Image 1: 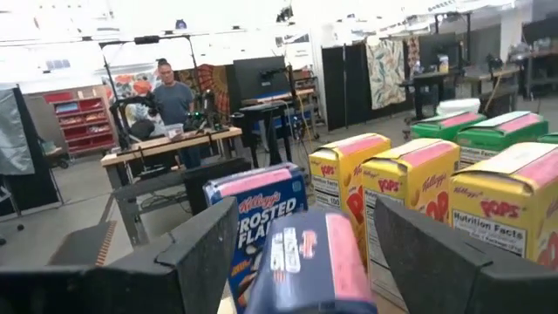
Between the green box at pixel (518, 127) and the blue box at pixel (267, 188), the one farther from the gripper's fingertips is the green box.
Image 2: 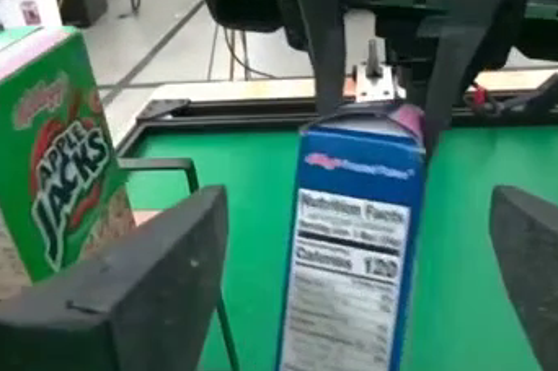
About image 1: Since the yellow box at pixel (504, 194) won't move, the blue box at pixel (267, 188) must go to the right in the image to meet it.
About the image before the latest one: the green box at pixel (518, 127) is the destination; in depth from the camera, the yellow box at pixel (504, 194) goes farther
